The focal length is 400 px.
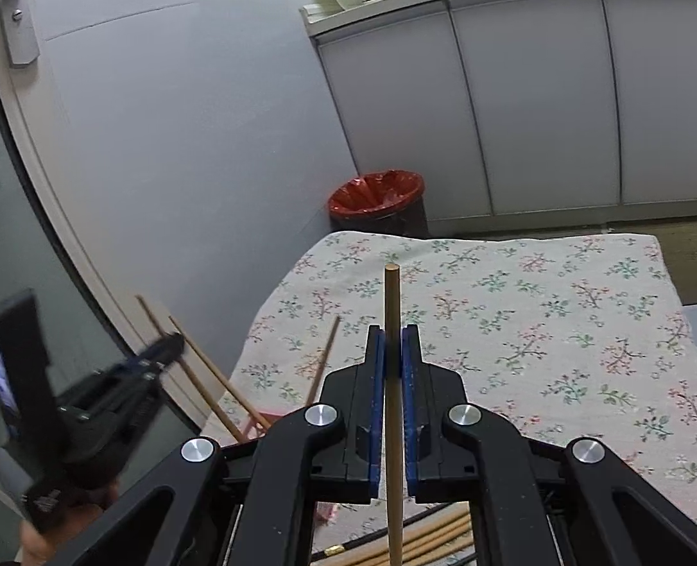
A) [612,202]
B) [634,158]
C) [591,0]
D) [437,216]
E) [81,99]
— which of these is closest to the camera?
[81,99]

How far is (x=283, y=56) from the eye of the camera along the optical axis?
867mm

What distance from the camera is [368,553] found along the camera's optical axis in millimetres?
309

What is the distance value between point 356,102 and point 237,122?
44.0cm

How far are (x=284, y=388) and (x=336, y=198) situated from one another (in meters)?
0.65

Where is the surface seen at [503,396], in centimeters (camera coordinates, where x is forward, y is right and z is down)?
(40.1, 16.7, 12.9)

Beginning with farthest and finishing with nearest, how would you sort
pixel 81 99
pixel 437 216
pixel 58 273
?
pixel 437 216 → pixel 81 99 → pixel 58 273

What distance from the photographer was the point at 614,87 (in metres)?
0.74

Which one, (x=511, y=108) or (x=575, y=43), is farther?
(x=511, y=108)

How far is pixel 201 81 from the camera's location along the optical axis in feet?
2.16

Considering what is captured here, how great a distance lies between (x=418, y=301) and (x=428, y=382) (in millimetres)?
484

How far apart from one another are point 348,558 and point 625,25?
114.6 cm

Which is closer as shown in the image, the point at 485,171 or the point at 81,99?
the point at 81,99

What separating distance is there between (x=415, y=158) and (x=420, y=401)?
109.9cm

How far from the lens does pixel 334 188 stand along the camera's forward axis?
3.582ft

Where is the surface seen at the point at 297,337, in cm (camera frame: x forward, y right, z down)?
(59.3, -7.8, 8.2)

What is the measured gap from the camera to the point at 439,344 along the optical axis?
0.50 metres

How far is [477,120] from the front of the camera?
954mm

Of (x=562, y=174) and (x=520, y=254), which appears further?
(x=562, y=174)

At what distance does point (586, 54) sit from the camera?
0.72 m

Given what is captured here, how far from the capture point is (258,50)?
789mm

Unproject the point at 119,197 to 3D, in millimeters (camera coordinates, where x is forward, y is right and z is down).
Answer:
(535, -364, -121)

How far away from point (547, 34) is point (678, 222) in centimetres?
69.1
